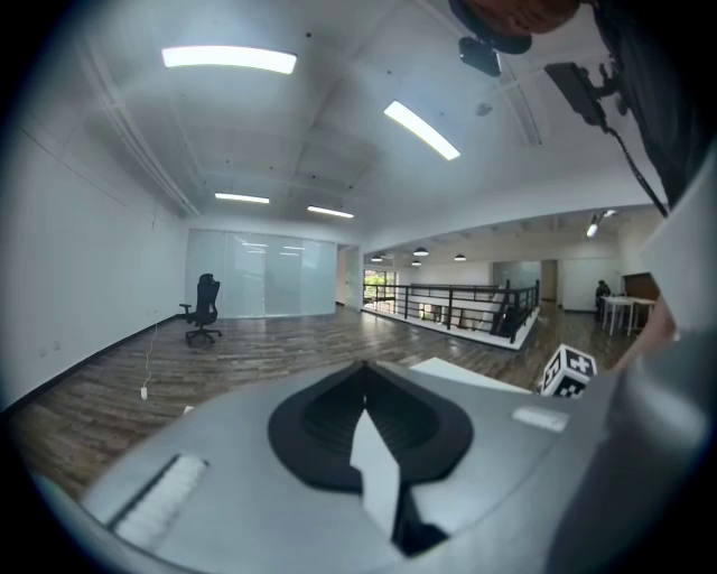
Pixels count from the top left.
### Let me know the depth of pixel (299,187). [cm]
Approximately 372.7 cm.

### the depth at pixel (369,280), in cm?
Pixel (369,280) sits about 527.2 cm away.

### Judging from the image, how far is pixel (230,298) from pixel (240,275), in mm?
Close to 622 mm.

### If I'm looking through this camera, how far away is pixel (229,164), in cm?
Close to 261.4 cm.

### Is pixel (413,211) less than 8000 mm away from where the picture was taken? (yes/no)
Yes.

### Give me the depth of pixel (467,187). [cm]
251.9 cm, roughly.

